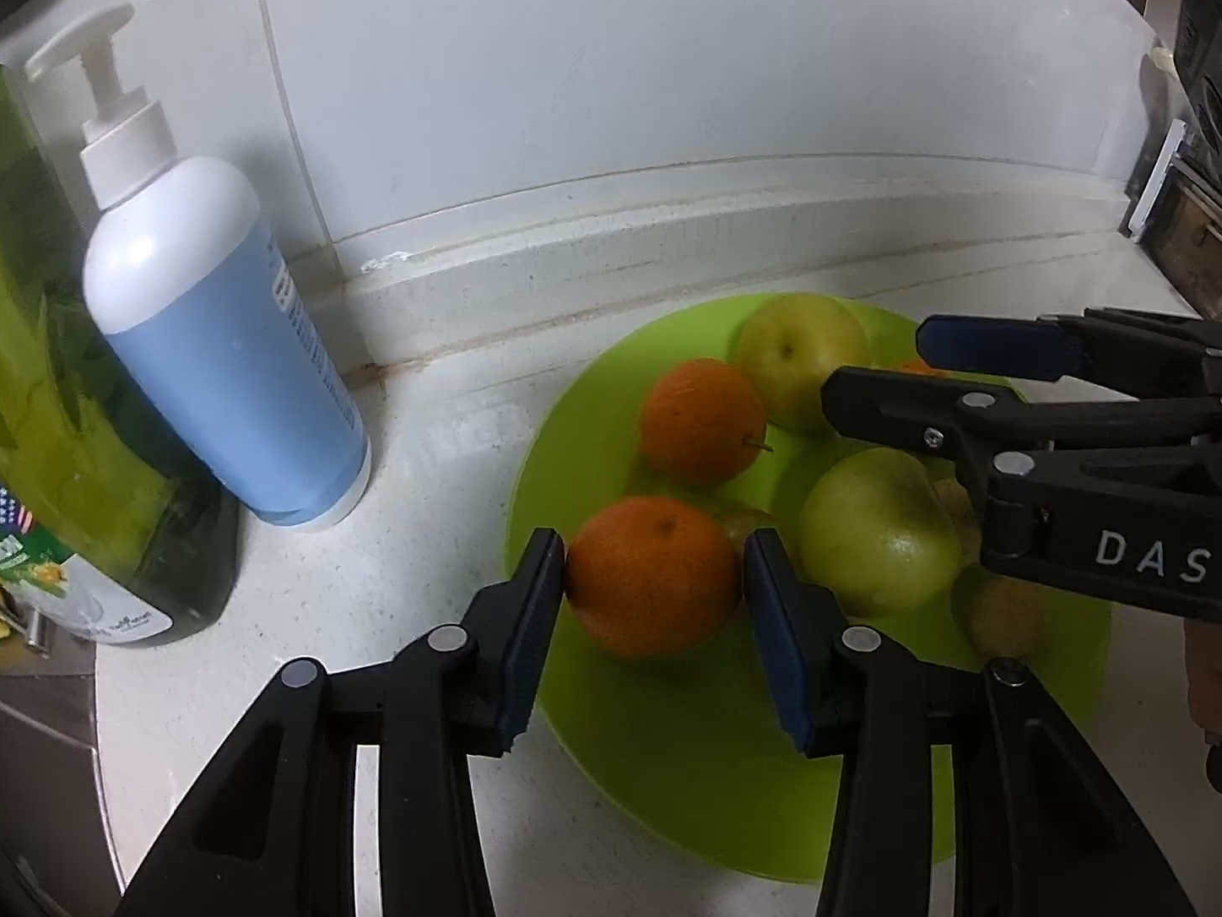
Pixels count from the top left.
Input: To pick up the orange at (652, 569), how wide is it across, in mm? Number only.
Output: 37
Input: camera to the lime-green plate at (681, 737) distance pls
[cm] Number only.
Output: 11.7
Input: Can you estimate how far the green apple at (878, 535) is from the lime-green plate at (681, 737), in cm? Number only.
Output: 7.4
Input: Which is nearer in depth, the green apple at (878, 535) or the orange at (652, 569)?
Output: orange
